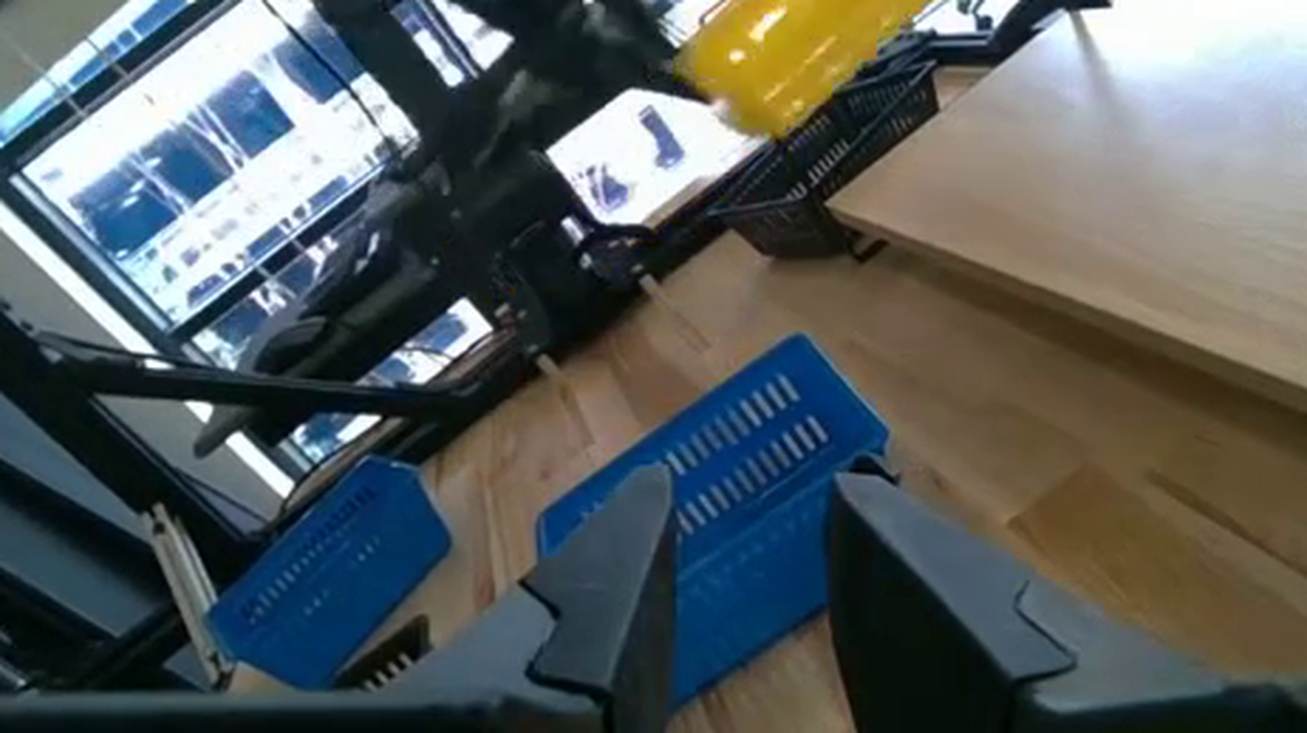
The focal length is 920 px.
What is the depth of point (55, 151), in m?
3.223
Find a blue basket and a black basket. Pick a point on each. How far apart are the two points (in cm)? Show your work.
Blue basket: at (340, 570), depth: about 57.5 cm
Black basket: at (773, 210), depth: about 60.8 cm
Offset in the image plane: about 35.8 cm
Depth offset = 60.8 - 57.5 = 3.3 cm
Total distance = sqrt(offset in the image plane^2 + depth offset^2) = sqrt(35.8^2 + 3.3^2) = 36.0 cm
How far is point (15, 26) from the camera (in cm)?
306.2
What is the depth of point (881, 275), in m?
0.538
